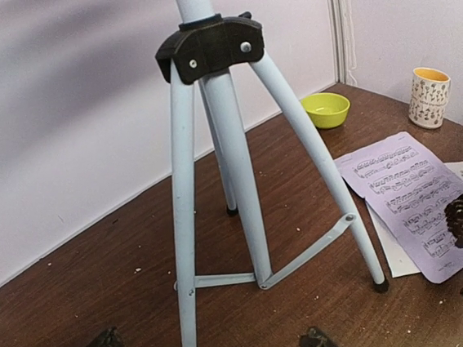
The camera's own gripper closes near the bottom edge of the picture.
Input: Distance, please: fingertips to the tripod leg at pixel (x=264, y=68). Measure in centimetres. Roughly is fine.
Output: 15
